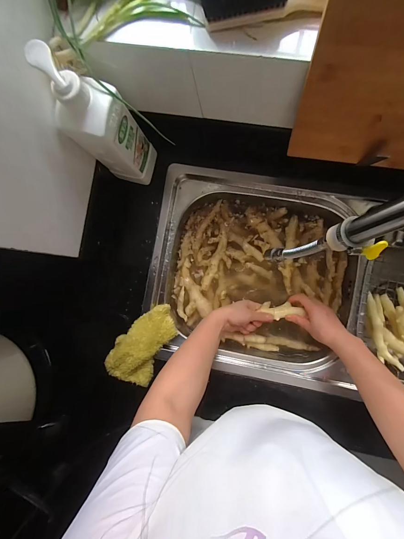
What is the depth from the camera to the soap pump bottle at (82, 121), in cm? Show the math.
Edge pixels: (24, 55), (155, 162)
Actual size parallel to the image plane ≈ 27.0 cm
Size in pixels = √((155 - 24)² + (162 - 55)²) = 169 px
Focal length ≈ 260 px
Depth = focal length · actual size / size in pixels = 260 · 27.0 / 169 = 41.5 cm
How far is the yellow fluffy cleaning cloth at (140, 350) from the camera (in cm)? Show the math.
Edge pixels: (165, 304), (122, 381)
Actual size parallel to the image plane ≈ 18.0 cm
Size in pixels = √((165 - 122)² + (381 - 304)²) = 88 px
Depth = focal length · actual size / size in pixels = 260 · 18.0 / 88 = 53.2 cm
